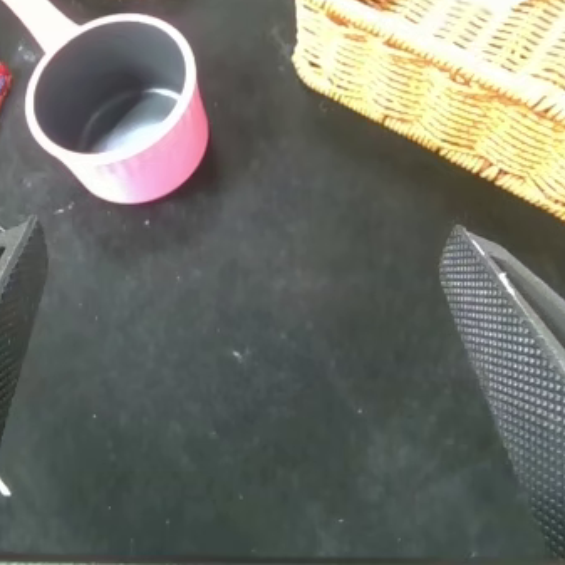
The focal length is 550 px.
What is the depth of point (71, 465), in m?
0.264
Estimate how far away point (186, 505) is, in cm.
24.7
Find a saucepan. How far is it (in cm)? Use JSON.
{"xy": [114, 103], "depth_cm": 32.4}
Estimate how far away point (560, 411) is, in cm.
8.3
